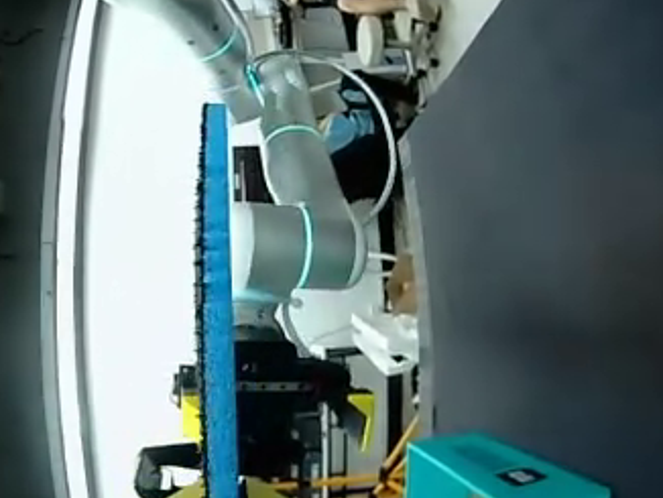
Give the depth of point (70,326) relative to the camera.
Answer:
about 100.5 inches
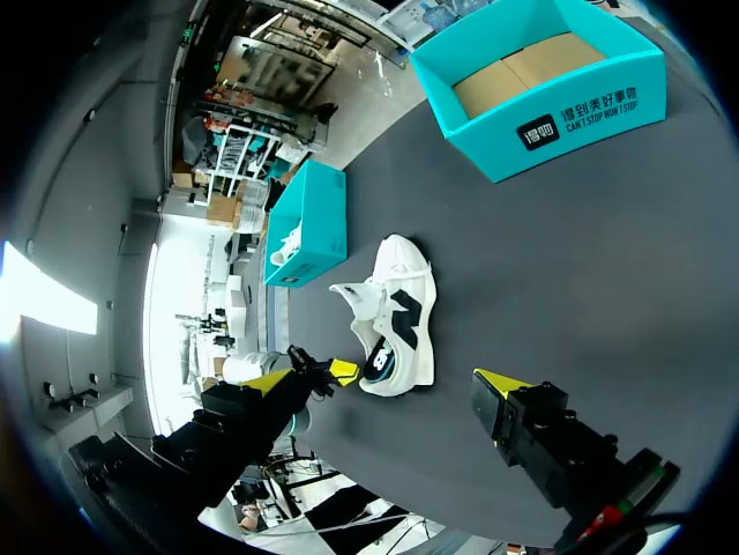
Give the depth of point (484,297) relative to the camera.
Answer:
about 13.8 inches
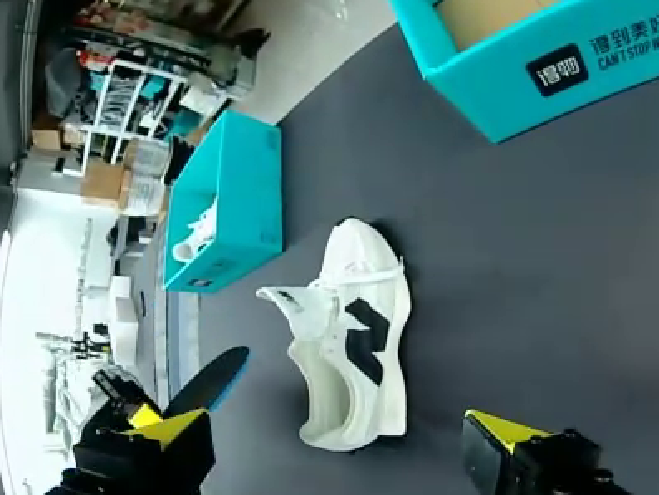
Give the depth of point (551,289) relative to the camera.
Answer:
about 11.2 inches
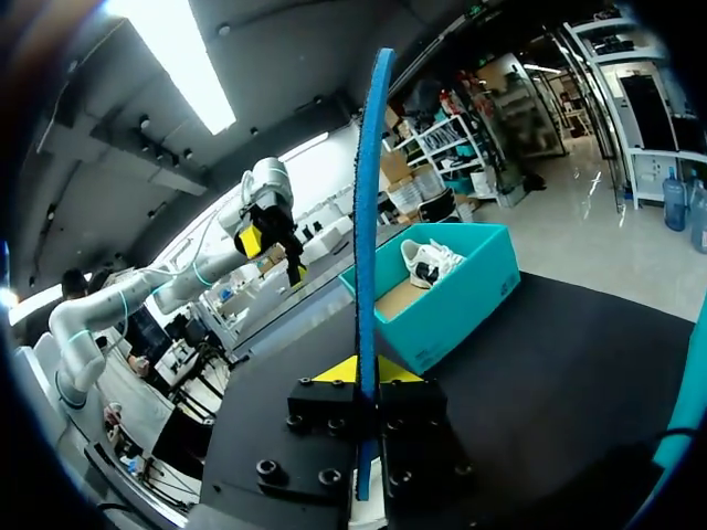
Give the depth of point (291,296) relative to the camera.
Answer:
about 55.1 inches
